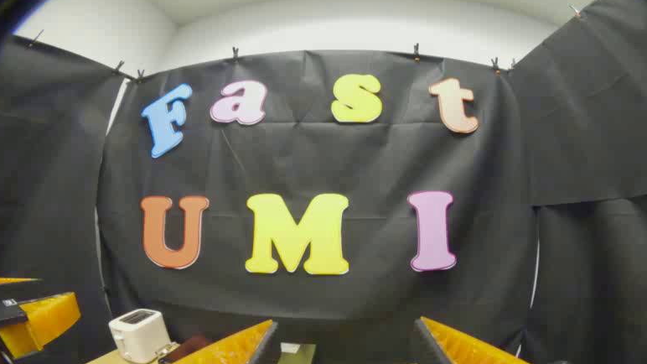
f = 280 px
How far does the point at <172, 294> lie from the point of view of this shot in cm? 82.0 cm.
The point at <263, 25> — depth in cm? Roughly 120.4 cm from the viewpoint.
Can you tell how far the point at <437, 311> is from the camera in cm? The camera is 76.2 cm from the point at <437, 311>.
What depth would a depth sensor at the camera report for the point at <440, 184> in cm? Its depth is about 86.8 cm.
How far would I have to move to get from the point at <440, 184> to the point at <372, 348> in a straight line in cm? Around 69.2 cm, point to point.
Camera distance of the point at <372, 348> in cm? It's about 74.3 cm away.
